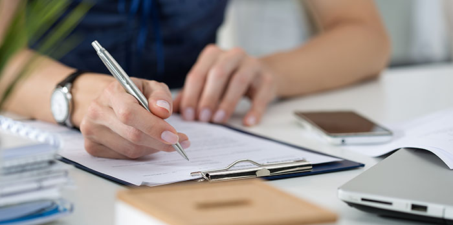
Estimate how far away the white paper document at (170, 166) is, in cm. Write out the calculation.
Opposite edges: (28, 123), (338, 161)
Actual span ≈ 29.6 cm
Apparent span = √((338 - 28)² + (161 - 123)²) = 312 px
Focal length ≈ 1160 px
Depth = focal length · actual span / apparent span = 1160 · 29.6 / 312 = 110.1 cm
